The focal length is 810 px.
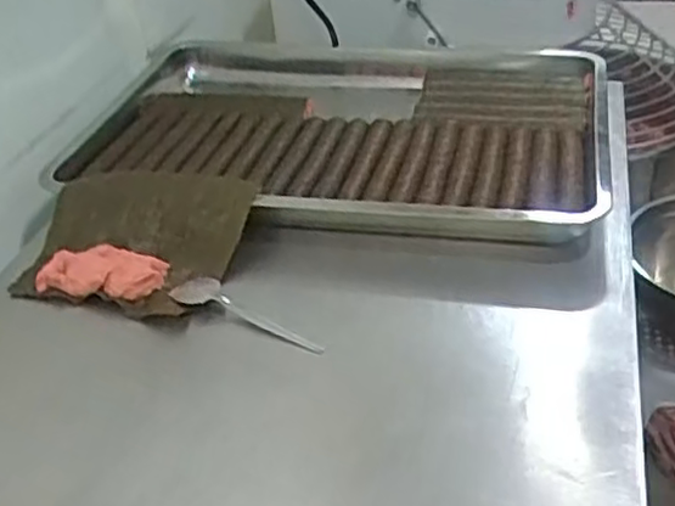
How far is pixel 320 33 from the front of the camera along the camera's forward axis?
109.5cm

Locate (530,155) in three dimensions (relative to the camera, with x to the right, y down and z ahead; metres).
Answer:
(0.207, -0.105, 0.864)

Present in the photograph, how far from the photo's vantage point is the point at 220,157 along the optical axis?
0.996 metres

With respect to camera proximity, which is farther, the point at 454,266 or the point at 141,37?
the point at 141,37

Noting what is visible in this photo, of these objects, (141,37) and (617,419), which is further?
(141,37)

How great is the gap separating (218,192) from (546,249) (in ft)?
1.065

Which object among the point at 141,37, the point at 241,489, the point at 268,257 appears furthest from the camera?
the point at 141,37

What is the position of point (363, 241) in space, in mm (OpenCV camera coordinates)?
(25, -11, 806)

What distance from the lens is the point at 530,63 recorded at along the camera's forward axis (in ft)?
3.324

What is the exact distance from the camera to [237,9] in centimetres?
132.4

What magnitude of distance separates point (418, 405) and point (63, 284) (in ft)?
1.167

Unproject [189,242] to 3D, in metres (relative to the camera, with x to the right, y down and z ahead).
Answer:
(-0.144, -0.010, 0.796)

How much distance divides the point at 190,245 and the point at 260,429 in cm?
23.3

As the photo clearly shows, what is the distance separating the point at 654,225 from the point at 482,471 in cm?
74.3

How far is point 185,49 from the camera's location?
1.112 meters

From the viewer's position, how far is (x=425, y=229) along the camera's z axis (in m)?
0.793

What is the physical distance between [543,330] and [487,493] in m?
0.172

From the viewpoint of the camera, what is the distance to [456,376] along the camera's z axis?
65.1 centimetres

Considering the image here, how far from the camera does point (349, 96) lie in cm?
109.8

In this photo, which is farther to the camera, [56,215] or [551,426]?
[56,215]

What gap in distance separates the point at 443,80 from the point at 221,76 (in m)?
0.316

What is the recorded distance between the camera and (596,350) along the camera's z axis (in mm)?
660

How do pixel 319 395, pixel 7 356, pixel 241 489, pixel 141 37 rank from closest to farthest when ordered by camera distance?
pixel 241 489 → pixel 319 395 → pixel 7 356 → pixel 141 37
